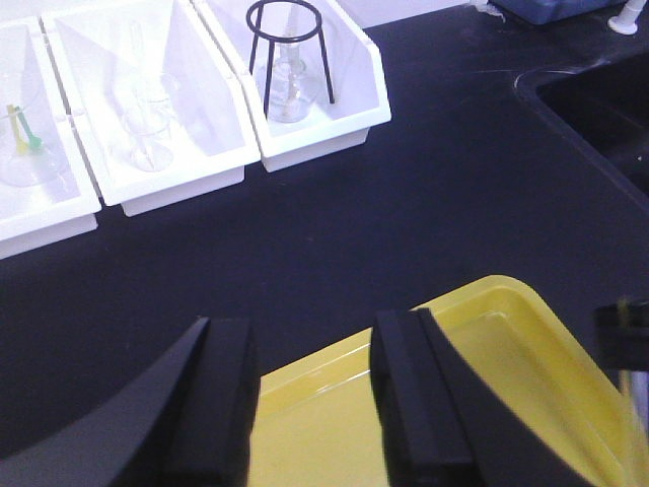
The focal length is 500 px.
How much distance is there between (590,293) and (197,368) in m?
0.51

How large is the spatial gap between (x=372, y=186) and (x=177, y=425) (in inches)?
19.79

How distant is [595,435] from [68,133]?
52.1 cm

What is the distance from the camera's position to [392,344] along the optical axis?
101 millimetres

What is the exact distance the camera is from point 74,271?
485 millimetres

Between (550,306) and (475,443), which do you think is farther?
(550,306)

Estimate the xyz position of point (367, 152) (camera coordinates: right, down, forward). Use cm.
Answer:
(6.5, -8.4, 60.4)

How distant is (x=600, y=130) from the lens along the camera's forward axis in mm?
659

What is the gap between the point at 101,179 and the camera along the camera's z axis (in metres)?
0.46

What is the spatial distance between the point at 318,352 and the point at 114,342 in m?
0.18

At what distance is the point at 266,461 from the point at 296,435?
1.19 inches

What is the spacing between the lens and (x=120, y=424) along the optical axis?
74 mm

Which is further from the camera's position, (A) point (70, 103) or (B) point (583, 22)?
(B) point (583, 22)

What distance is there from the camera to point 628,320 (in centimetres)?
28.9

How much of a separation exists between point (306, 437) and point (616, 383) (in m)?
0.27

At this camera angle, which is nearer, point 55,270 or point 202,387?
point 202,387

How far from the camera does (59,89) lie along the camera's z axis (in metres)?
0.48

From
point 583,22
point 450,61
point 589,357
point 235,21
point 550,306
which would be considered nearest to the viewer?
point 589,357

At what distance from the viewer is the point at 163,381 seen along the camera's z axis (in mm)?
86

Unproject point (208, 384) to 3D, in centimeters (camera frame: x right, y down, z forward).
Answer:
(-2.0, 3.0, 9.3)

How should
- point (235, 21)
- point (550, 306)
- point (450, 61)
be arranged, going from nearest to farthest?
point (550, 306)
point (235, 21)
point (450, 61)

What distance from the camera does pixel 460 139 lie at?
62.8cm

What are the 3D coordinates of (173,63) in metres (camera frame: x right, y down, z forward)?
(-0.173, -0.196, 0.619)
